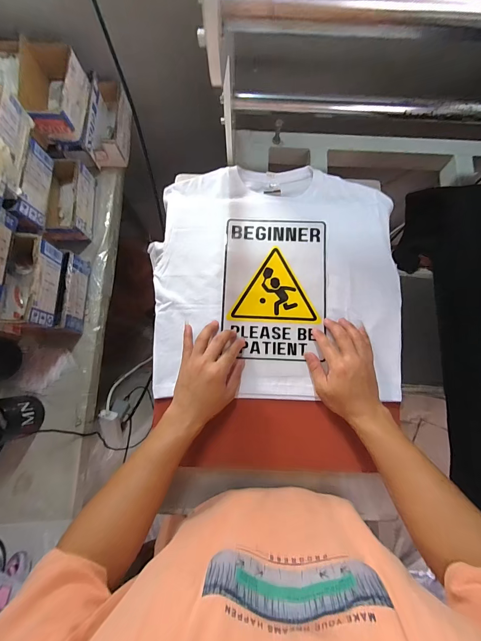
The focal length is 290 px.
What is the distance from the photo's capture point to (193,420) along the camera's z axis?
0.42 meters

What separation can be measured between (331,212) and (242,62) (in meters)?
0.40

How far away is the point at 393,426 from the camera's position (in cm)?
41.1

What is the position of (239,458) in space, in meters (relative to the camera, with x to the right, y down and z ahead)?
(-0.002, 0.223, 0.476)

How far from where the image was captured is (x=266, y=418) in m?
0.48

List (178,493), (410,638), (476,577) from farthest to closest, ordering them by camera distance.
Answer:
(178,493), (476,577), (410,638)

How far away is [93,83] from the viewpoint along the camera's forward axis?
65.0cm

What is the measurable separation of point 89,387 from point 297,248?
50.8 centimetres

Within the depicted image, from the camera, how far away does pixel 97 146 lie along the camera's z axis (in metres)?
0.66

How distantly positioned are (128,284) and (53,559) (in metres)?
1.12

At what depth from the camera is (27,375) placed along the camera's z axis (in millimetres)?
612

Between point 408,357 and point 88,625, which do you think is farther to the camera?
point 408,357

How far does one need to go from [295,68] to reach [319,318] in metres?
0.59

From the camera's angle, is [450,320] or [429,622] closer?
[429,622]

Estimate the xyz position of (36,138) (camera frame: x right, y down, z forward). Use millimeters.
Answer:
(-407, -364, 587)

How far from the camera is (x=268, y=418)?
47.7 centimetres

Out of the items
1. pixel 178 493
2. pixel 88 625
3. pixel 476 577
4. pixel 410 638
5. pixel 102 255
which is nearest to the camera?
pixel 410 638

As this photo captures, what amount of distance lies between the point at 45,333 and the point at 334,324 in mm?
584

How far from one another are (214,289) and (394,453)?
36.1 cm

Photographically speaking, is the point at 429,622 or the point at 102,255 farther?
the point at 102,255

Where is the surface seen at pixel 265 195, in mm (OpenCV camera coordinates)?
(46, -235, 554)

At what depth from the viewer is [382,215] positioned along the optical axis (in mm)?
539

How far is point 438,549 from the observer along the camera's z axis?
0.33 m
